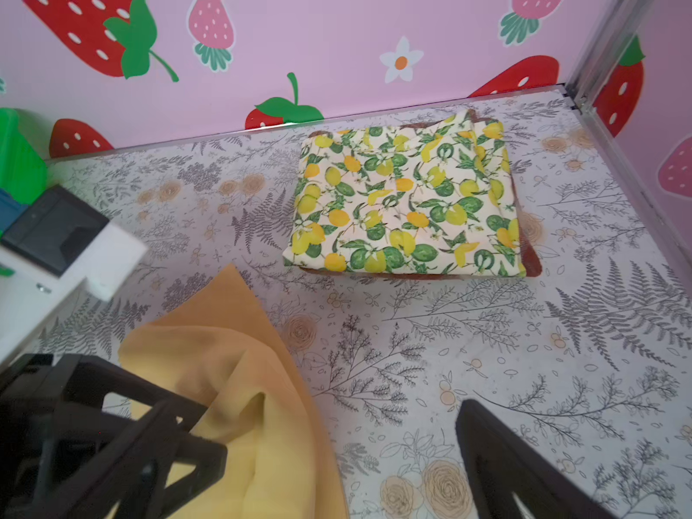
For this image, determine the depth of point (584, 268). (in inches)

I'd say 13.0 in.

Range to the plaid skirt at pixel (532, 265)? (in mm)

Roughly 313 mm from the viewpoint.

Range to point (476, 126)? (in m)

It's roughly 0.366 m from the lens.

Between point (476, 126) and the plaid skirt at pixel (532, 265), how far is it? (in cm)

I get 16.7 cm.

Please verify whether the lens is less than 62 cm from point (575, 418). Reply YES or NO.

YES

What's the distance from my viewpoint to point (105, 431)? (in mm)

Maybe 107 mm.

